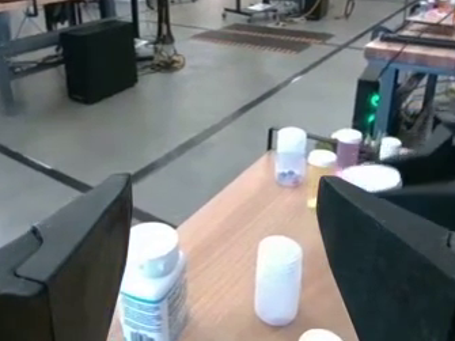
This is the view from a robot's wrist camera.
Straight-line distance, gripper fingertips to the white cap seen at [318, 338]? (in centimeters)
Answer:
18.4 centimetres
